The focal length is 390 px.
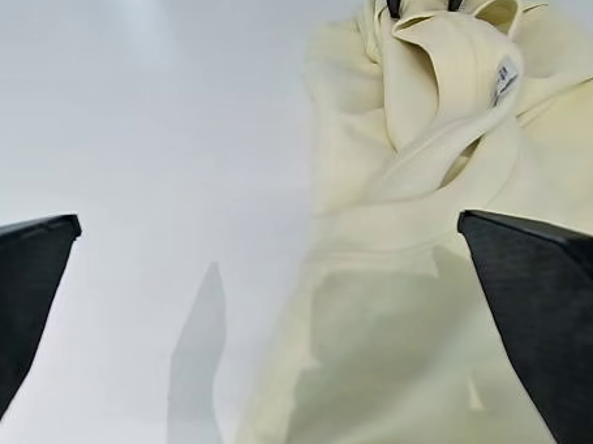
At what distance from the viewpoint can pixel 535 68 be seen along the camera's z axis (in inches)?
8.78

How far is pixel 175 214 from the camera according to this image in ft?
0.669

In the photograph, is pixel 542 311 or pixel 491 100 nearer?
pixel 542 311

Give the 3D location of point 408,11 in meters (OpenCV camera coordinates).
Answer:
(0.069, -0.131, 0.243)

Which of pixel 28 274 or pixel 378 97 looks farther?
pixel 378 97

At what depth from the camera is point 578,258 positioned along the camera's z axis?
6.3cm

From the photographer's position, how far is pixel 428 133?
0.642 feet

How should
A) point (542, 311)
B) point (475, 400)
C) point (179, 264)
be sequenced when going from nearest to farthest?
point (542, 311) → point (475, 400) → point (179, 264)

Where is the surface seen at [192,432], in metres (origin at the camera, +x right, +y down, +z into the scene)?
(-0.035, 0.071, 0.135)

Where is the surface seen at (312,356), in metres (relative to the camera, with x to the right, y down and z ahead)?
(0.006, 0.049, 0.144)

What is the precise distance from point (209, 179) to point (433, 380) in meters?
0.148

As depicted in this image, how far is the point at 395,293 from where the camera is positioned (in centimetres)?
15.3

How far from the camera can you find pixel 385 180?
7.27 inches

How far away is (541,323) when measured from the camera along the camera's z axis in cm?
7.1

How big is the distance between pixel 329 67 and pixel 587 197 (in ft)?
0.552

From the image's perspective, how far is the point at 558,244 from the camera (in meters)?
0.067

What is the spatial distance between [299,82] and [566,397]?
0.773 ft

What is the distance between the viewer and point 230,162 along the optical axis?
0.731 ft

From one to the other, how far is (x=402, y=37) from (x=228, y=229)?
15.3 cm

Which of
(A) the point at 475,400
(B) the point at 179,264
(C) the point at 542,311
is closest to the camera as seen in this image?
(C) the point at 542,311

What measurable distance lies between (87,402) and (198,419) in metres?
0.045

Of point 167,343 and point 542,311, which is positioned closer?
point 542,311

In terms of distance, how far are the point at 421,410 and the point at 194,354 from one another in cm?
8.4
